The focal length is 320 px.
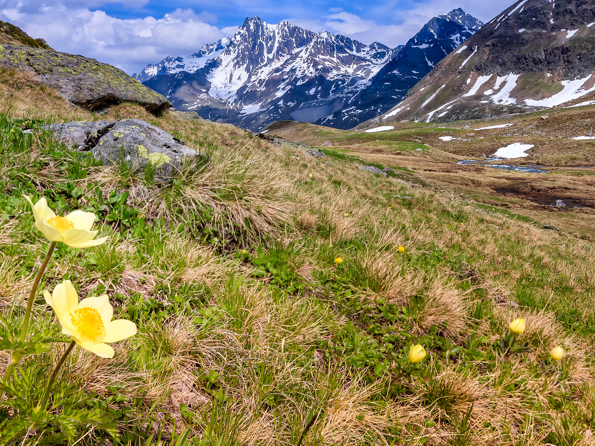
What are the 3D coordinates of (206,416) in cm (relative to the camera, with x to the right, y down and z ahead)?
(-53, 112, 184)

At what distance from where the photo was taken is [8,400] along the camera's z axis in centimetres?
124

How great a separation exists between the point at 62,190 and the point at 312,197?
414cm

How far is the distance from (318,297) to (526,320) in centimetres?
229

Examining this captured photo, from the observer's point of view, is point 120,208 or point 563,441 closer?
point 563,441

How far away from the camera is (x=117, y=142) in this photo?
4780 millimetres

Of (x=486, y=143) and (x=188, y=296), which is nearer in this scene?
(x=188, y=296)

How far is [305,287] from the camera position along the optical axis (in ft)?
11.6

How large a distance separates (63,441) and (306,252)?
287 centimetres

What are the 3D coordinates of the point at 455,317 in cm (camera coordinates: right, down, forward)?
(167, 99, 334)

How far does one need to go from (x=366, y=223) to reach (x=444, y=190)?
19.8 metres

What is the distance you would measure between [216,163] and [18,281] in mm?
3273

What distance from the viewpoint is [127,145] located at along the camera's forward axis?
4775 millimetres

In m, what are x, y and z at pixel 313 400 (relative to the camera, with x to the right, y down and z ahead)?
(0.11, 1.19, 2.13)

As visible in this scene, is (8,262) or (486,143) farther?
(486,143)

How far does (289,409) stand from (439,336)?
6.27 feet

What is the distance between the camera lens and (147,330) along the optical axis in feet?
7.57

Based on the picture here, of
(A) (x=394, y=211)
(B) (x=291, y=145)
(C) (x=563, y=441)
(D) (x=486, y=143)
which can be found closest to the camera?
(C) (x=563, y=441)

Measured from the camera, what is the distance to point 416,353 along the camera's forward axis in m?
2.18

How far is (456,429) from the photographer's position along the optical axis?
2230 mm

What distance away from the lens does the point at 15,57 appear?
13108mm

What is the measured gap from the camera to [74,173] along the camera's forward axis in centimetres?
401

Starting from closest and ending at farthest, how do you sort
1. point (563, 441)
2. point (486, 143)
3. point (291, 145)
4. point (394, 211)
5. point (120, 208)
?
point (563, 441)
point (120, 208)
point (394, 211)
point (291, 145)
point (486, 143)
